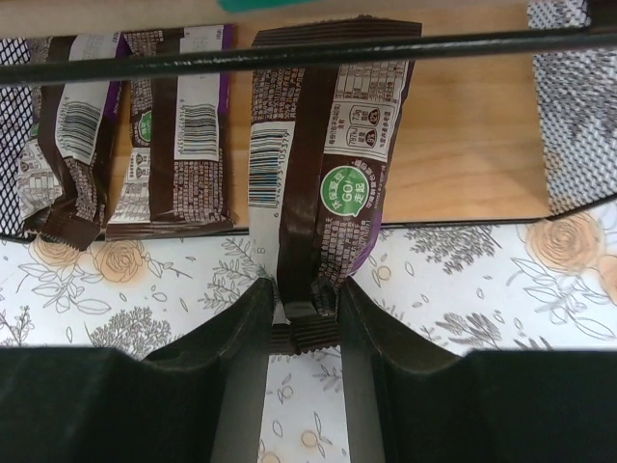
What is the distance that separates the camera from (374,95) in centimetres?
11.3

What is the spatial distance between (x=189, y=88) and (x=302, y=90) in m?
0.107

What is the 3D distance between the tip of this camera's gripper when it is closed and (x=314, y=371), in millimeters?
77

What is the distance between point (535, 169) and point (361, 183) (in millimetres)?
133

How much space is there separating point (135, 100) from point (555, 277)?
0.247m

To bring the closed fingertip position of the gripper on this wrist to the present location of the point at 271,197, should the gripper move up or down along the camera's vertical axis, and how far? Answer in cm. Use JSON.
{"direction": "up", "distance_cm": 3.2}

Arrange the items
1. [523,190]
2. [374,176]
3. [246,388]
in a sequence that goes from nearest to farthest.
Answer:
1. [246,388]
2. [374,176]
3. [523,190]

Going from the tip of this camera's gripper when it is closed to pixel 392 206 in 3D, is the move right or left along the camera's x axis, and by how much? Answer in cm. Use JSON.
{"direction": "right", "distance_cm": 4.5}

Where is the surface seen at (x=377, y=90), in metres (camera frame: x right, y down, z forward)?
(0.020, -0.043, 0.113)

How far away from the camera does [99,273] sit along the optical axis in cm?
22.0

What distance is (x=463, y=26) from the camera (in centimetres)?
21.0

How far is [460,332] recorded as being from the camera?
20.2 cm

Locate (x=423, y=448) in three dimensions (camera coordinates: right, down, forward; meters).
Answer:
(0.015, 0.027, 0.048)

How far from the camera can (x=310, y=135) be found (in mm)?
117

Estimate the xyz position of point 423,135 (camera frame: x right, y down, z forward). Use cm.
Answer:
(6.2, -5.4, 20.3)

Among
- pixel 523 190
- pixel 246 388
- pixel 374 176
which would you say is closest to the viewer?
pixel 246 388

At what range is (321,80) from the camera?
0.116 m

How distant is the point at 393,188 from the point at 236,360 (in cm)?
14.8

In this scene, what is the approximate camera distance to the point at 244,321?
9.5 cm

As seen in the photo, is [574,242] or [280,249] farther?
[574,242]

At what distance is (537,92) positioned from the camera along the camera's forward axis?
0.718ft

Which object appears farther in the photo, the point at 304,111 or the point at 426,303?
the point at 426,303

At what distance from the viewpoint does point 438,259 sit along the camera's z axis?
208 millimetres

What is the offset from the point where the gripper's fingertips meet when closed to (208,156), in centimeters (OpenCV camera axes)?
(-4.9, -5.9, 4.3)

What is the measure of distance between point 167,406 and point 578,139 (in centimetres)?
25.1

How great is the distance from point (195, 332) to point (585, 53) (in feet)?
0.868

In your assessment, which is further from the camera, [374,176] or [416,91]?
[416,91]
